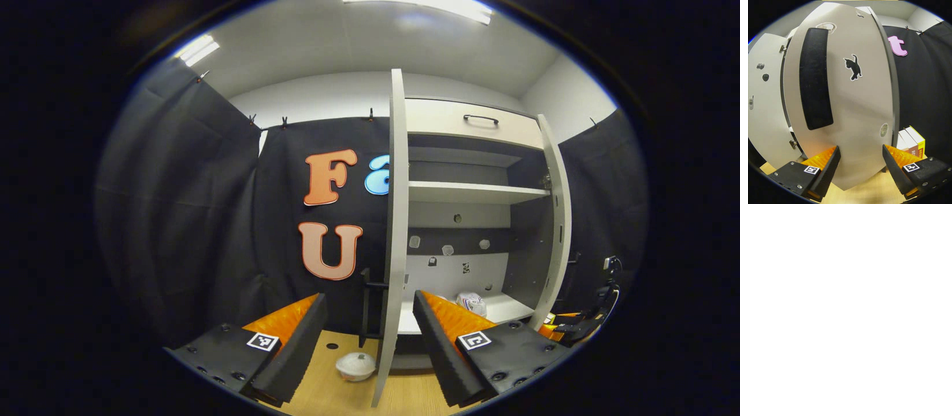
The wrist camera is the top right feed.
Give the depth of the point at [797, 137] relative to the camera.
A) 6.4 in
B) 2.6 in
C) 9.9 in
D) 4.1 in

D) 4.1 in

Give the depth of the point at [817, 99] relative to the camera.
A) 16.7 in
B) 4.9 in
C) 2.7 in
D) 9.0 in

B) 4.9 in

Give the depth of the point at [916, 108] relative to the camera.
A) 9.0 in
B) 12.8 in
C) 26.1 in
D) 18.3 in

C) 26.1 in

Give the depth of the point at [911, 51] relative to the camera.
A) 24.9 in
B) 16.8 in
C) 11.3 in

A) 24.9 in

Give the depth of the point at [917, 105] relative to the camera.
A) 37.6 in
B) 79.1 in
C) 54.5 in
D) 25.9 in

D) 25.9 in

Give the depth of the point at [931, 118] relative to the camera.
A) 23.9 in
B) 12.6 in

A) 23.9 in

